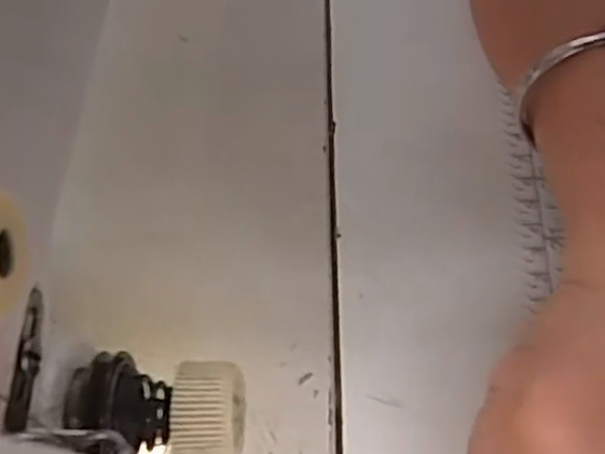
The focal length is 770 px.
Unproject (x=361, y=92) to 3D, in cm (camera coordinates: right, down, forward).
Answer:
(2.6, -5.8, 32.4)

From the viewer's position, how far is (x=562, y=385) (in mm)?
190

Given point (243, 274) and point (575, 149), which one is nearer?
point (575, 149)

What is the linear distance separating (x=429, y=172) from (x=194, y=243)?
0.10 metres

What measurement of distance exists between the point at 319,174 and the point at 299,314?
0.06 m

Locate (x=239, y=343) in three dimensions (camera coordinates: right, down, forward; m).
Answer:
(-0.023, 0.043, 0.291)

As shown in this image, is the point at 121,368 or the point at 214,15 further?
the point at 214,15

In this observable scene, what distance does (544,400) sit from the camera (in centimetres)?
18.9

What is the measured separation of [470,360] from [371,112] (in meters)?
0.11

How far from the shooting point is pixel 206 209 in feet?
1.05

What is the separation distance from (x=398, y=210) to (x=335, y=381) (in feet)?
0.23

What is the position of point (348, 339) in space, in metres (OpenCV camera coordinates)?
(0.017, 0.041, 0.289)

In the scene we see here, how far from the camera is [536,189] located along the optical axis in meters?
0.30

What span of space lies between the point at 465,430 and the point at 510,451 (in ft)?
0.25

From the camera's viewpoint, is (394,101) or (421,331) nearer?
(421,331)

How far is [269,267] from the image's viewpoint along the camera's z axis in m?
0.30

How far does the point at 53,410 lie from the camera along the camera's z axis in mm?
146

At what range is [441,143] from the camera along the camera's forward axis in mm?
317

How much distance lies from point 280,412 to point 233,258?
6.4 cm

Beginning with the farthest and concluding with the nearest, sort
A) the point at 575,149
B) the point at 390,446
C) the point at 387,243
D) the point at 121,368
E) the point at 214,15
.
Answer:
the point at 214,15 → the point at 387,243 → the point at 390,446 → the point at 575,149 → the point at 121,368

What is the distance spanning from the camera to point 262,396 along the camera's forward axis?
0.28 m

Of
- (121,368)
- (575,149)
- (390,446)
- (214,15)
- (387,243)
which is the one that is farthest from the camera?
(214,15)

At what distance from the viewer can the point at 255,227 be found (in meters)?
0.31
